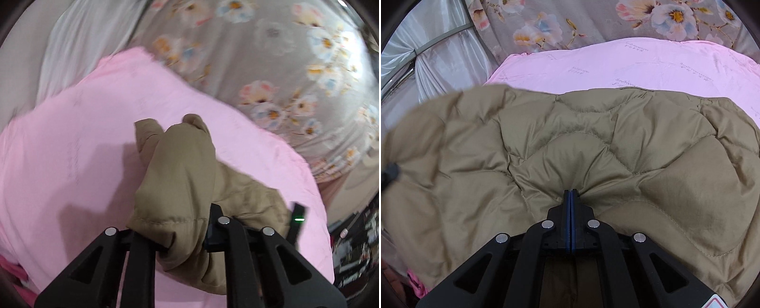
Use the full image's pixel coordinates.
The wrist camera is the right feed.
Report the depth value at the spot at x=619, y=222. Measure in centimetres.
9.0
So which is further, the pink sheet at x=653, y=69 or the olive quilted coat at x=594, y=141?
pink sheet
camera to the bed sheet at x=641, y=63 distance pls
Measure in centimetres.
30.1
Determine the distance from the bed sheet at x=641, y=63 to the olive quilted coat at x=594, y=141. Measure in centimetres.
34.4
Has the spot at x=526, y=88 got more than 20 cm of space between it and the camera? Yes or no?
Yes
